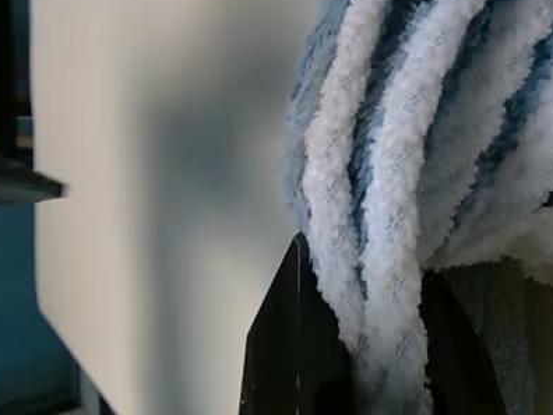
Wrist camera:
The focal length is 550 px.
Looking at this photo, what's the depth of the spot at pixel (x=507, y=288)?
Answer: 140 millimetres
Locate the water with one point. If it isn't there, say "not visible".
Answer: not visible
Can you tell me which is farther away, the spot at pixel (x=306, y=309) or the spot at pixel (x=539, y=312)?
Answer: The spot at pixel (x=539, y=312)
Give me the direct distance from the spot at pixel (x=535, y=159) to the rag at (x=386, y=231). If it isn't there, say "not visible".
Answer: 30 millimetres
